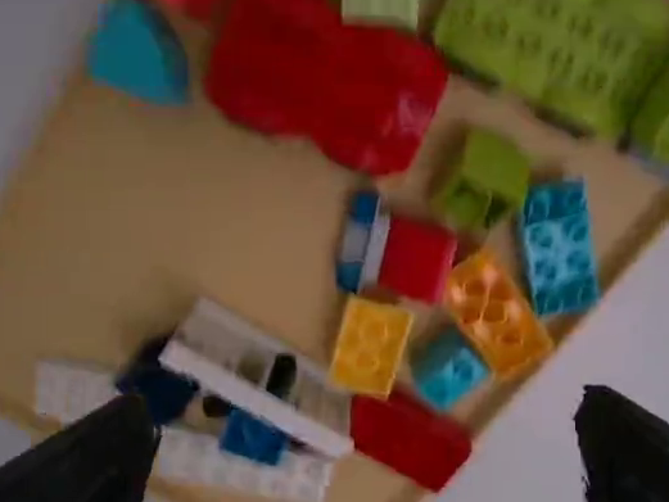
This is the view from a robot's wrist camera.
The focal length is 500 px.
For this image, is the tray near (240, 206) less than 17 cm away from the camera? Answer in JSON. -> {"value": false}
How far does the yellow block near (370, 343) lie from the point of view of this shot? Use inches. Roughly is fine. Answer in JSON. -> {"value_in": 10}
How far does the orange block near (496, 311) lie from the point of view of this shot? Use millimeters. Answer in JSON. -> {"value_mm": 240}
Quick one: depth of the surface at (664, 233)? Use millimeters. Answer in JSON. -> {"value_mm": 249}
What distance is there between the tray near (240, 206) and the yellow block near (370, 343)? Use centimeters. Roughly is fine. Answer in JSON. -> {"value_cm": 9}
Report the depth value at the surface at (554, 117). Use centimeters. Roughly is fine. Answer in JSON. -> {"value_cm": 22}
